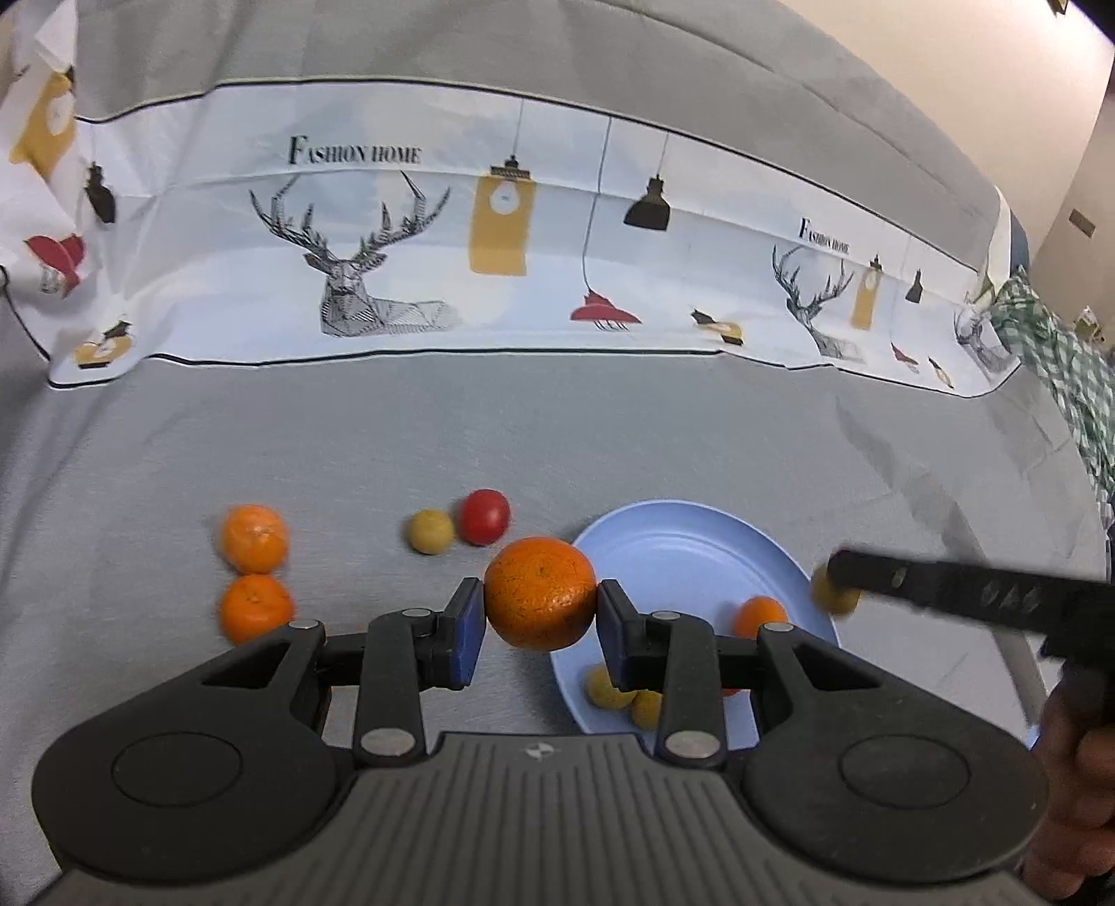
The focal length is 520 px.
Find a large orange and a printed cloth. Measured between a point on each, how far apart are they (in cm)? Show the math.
Large orange: at (540, 603), depth ≈ 13.7 cm
Printed cloth: at (487, 244), depth ≈ 49.8 cm
Difference in the image plane ≈ 27.2 cm
Depth difference = 49.8 − 13.7 = 36.1 cm
Straight-line distance = √(difference in the image plane² + depth difference²) = √(27.2² + 36.1²) = 45.2 cm
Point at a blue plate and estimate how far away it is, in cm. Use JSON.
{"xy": [668, 550], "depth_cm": 33.2}
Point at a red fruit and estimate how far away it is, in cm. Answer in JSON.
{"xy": [483, 516], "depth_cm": 30.3}
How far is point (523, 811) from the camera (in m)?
0.049
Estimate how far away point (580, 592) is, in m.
0.142
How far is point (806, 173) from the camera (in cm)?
54.7
